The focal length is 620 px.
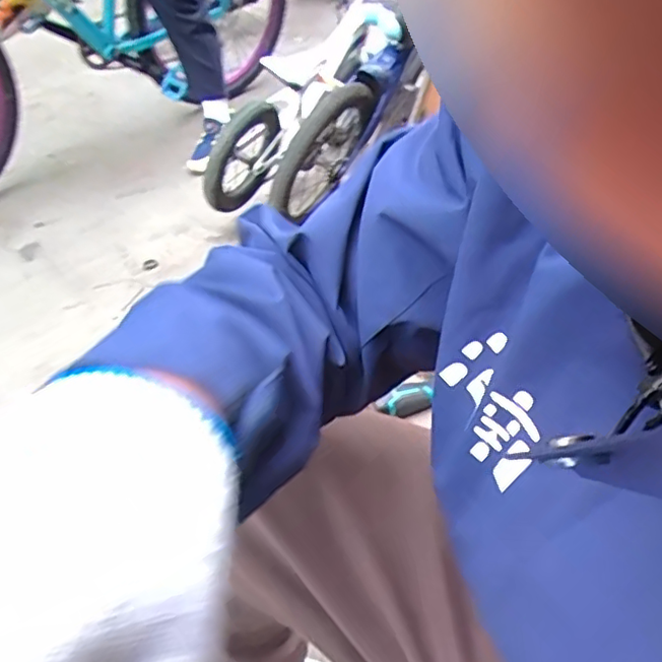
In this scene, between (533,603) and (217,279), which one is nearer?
(533,603)

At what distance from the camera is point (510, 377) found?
0.837 ft

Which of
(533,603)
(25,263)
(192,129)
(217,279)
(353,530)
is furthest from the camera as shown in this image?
(192,129)

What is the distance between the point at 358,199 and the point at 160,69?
1532 mm

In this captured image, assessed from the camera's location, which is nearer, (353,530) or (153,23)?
(353,530)

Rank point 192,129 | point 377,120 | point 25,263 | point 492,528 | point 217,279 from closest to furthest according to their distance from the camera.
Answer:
point 492,528 < point 217,279 < point 377,120 < point 25,263 < point 192,129

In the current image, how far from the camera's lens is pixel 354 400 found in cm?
36.3

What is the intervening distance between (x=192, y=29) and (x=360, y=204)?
1.40m

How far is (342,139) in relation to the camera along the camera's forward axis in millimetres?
1482

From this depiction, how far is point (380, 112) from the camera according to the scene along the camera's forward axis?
136.3 centimetres

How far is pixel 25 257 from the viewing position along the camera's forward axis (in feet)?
5.16

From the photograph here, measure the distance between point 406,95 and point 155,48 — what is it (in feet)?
2.34

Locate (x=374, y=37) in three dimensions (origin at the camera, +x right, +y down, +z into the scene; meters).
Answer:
(0.106, -0.719, 1.506)

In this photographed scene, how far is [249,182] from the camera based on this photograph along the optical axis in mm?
1444

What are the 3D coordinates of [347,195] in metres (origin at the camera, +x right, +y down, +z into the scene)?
(0.009, -0.073, 0.332)

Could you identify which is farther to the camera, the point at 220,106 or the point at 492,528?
the point at 220,106

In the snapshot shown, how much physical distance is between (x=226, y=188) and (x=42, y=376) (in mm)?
571

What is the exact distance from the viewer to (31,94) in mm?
2005

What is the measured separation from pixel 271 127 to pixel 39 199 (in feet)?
2.67

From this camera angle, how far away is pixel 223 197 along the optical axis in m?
1.38

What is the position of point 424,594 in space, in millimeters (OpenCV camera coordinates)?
(64, 181, 422)

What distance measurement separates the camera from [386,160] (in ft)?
1.11

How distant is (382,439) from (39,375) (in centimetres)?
109.5
